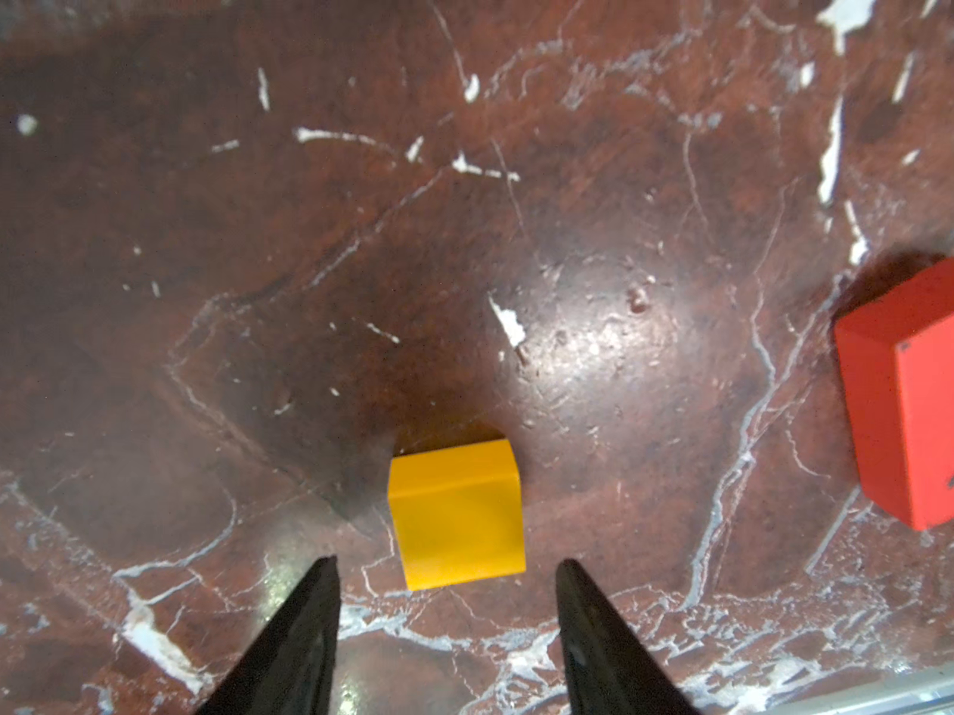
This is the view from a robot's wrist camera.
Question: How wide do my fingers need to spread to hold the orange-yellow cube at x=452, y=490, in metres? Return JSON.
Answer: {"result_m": 0.030}

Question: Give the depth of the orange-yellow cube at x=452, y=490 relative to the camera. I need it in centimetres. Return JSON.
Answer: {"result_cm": 9.2}

